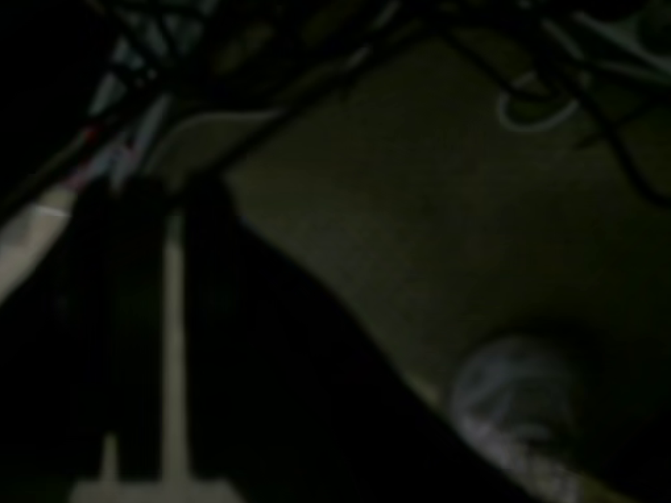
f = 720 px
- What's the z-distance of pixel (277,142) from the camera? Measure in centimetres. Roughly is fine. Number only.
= 69
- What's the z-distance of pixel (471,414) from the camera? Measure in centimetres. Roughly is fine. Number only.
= 77
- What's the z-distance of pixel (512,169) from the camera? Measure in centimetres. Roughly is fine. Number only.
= 68
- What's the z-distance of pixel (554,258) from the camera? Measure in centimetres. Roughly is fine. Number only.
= 72
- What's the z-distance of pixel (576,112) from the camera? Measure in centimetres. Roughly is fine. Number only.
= 65
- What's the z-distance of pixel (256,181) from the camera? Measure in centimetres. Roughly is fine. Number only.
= 72
